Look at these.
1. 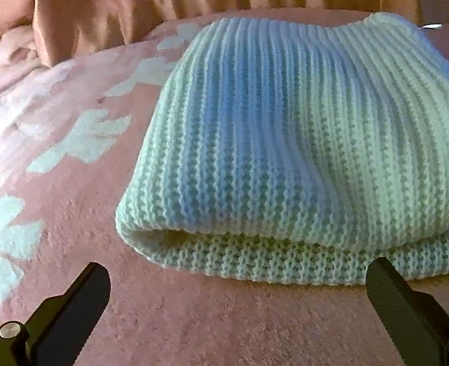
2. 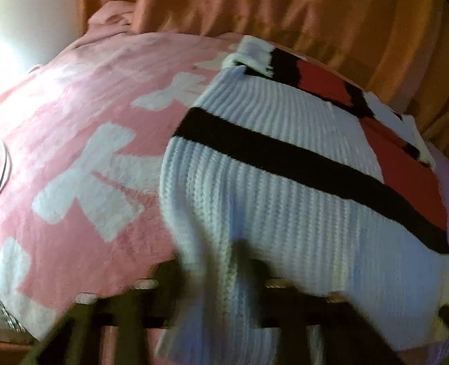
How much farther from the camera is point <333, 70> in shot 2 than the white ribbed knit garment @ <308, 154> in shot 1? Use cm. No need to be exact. 27
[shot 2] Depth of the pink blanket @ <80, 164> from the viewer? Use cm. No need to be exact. 14
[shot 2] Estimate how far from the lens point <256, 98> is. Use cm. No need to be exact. 23
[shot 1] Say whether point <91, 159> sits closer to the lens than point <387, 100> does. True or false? False.
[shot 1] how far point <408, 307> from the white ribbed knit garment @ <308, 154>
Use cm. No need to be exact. 10
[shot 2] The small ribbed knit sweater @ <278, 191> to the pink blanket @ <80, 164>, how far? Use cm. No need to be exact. 16
